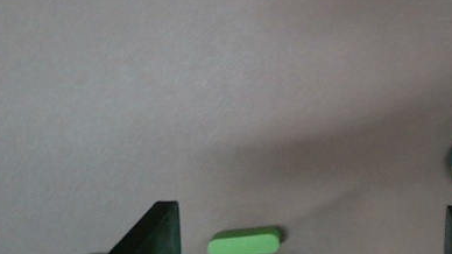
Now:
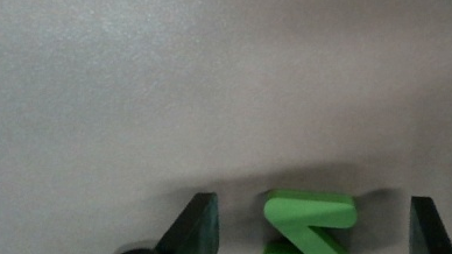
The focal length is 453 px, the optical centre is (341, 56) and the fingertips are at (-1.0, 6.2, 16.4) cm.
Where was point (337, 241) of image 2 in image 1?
out of view
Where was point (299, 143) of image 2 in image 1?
[235, 183]
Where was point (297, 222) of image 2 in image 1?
out of view
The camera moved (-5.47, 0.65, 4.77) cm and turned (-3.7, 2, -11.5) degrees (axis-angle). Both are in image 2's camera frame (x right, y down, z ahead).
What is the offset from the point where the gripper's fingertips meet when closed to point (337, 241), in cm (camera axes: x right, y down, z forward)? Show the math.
Same point in image 1: out of view, so can't triangulate
Estimated depth ~ 16.3 cm
Right of the camera = (x - centre x) * depth / focal length = (337 - 341) * 16.3 / 453 = -0.1 cm
Down from the camera = (y - centre y) * depth / focal length = (241 - 56) * 16.3 / 453 = 6.7 cm
From the fingertips = (right, down, depth) - fingertips = (-0.1, 6.7, 16.3) - (-1.0, 6.2, 16.4) = (0.9, 0.5, -0.1) cm
Would closing now pinch that exact spot? yes
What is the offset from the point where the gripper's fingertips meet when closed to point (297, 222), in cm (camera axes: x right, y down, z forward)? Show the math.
Same point in image 1: out of view, so can't triangulate
Estimated depth ~ 15.5 cm
Right of the camera = (x - centre x) * depth / focal length = (297 - 341) * 15.5 / 453 = -1.5 cm
Down from the camera = (y - centre y) * depth / focal length = (222 - 56) * 15.5 / 453 = 5.7 cm
From the fingertips = (right, down, depth) - fingertips = (-1.5, 5.7, 15.5) - (-1.0, 6.2, 16.4) = (-0.5, -0.5, -0.9) cm
Would closing now pinch that exact spot? yes
